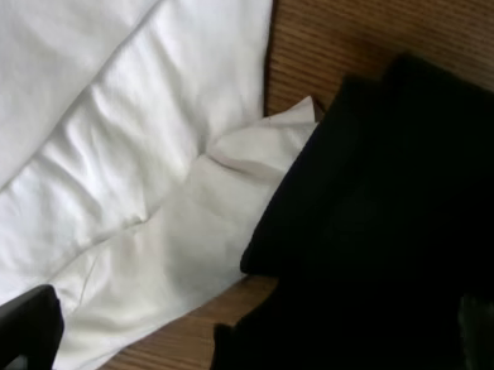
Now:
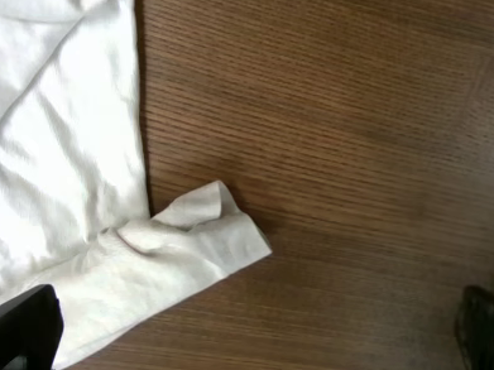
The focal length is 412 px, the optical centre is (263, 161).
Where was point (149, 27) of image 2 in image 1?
out of view
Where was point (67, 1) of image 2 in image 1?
out of view
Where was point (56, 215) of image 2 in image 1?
[156, 174]
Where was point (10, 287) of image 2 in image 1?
[102, 253]
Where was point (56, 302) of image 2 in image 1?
on the gripper
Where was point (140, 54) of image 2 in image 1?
out of view
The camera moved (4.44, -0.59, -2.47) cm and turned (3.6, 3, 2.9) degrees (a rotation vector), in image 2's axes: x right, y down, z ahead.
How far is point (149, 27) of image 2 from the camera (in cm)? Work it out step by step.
In image 1: out of view, so can't triangulate
Estimated depth ≈ 16.9 cm
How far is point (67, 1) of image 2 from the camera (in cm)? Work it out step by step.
In image 1: out of view, so can't triangulate
Estimated depth ≈ 14.8 cm
